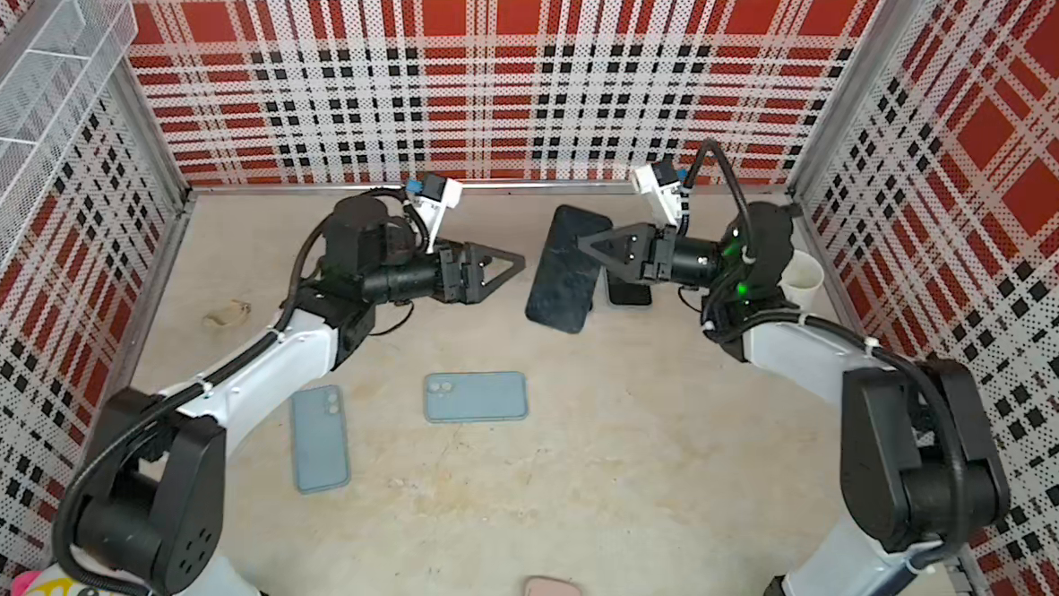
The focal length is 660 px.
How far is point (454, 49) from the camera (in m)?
1.063
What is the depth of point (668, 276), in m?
0.722
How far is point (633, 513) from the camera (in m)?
0.858
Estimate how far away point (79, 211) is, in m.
0.974
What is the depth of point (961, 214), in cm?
87.4
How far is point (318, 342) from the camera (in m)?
0.610
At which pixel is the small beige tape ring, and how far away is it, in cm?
(236, 316), 104.1 cm
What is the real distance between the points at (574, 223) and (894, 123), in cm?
59.8
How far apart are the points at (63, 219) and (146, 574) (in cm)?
65.4
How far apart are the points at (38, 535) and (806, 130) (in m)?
1.358
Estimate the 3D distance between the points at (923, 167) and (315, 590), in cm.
101.0
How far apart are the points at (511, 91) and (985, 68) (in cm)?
65.4
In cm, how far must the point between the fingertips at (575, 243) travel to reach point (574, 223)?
2.4
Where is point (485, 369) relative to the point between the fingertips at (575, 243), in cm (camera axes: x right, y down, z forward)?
-10.1, 18.7, 20.3
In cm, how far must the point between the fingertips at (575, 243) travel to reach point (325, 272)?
29.5
